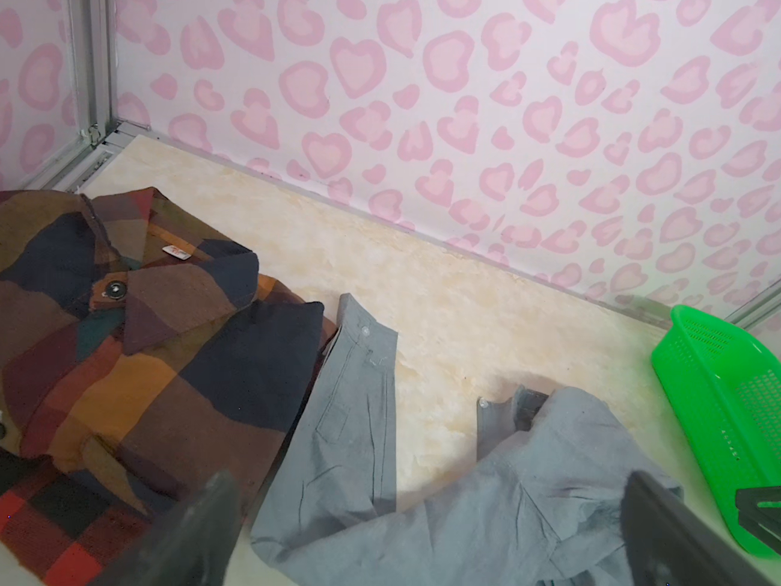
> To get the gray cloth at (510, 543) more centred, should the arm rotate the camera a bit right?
Yes.
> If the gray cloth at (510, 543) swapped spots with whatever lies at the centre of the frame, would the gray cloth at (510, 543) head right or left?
Left.
